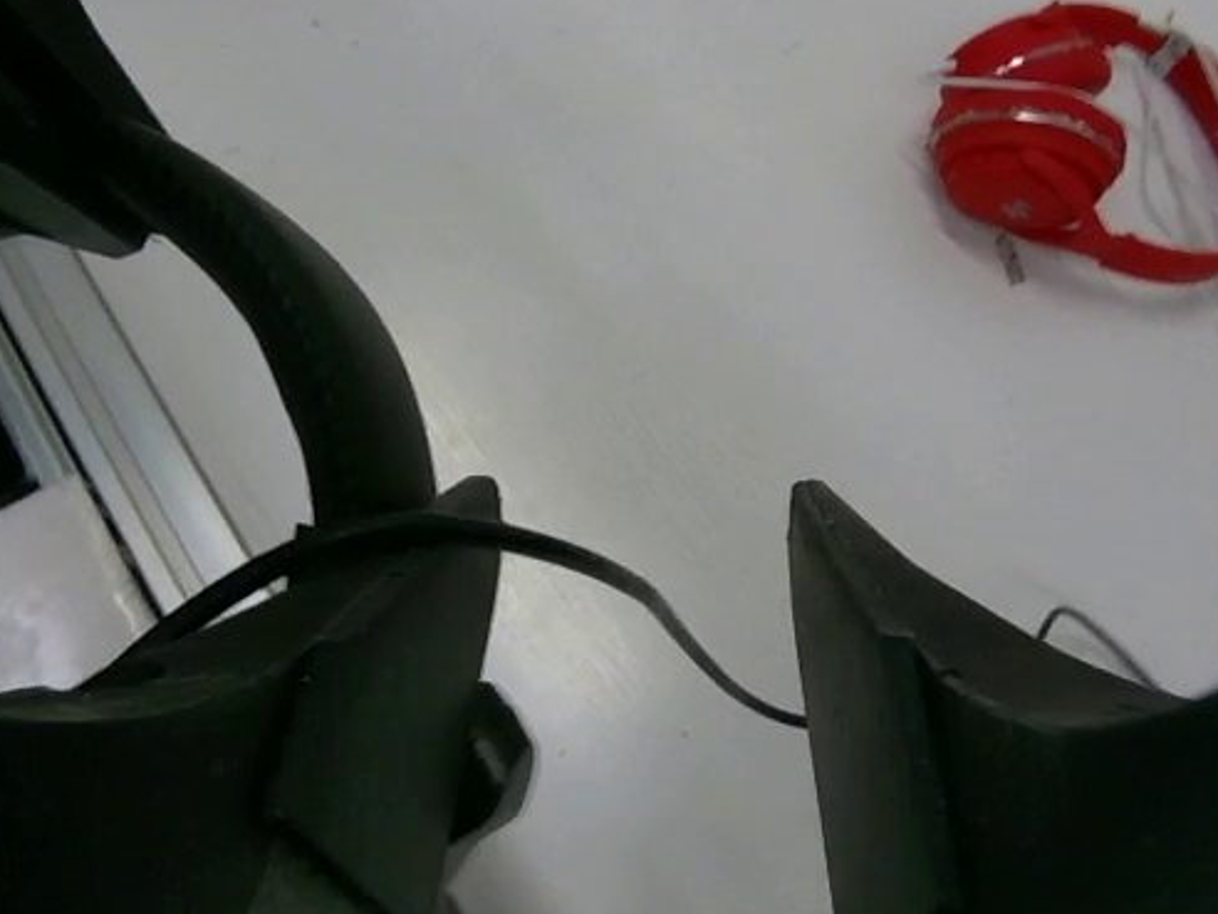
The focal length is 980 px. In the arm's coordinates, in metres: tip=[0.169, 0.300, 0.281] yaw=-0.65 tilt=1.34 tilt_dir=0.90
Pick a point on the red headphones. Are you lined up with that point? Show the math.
Red headphones: at (1028, 152)
Spot straight below the gripper: (618, 728)
Offset right in the image ~ 0.183 m
Offset up in the image ~ 0.247 m
Image right, in the arm's axes = (cos(yaw), sin(yaw)) = (cos(-0.65), sin(-0.65)) = (0.796, -0.605)
Image up, in the arm's axes = (-sin(yaw), cos(yaw)) = (0.605, 0.796)
Move = offset right * image right + offset up * image up = 0.183 * (0.796, -0.605) + 0.247 * (0.605, 0.796) = (0.295, 0.086) m
New position = tip + move = (0.169, 0.300) + (0.295, 0.086) = (0.464, 0.386) m
Distance to move = sqrt(0.295**2 + 0.086**2) = 0.307 m
Lined up (within 0.02 m)? 0.307 >= 0.02, so no
